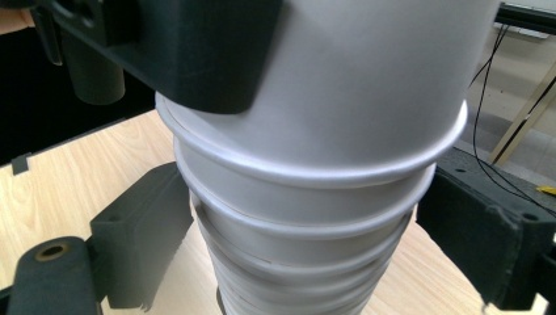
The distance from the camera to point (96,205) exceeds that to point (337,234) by 35.3 cm.
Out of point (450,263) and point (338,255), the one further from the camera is point (450,263).
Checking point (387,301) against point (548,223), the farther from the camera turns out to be point (387,301).
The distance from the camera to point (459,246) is 7.8 cm.
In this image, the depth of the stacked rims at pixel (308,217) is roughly 6.0 cm.
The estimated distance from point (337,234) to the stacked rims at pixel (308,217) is 0.8 cm.
